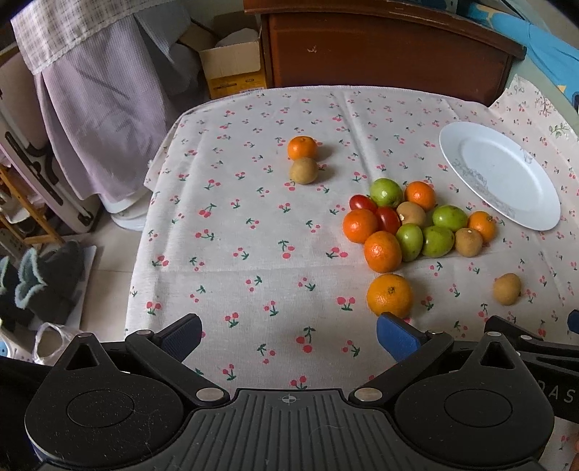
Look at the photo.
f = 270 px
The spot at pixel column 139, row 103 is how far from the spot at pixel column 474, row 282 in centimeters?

60.2 centimeters

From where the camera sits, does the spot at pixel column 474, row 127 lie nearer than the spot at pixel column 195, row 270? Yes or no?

no

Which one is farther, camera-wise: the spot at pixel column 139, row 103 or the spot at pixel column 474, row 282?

the spot at pixel column 139, row 103

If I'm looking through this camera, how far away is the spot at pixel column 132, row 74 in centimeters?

36.2 centimeters

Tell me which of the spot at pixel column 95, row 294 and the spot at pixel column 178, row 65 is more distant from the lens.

the spot at pixel column 95, row 294

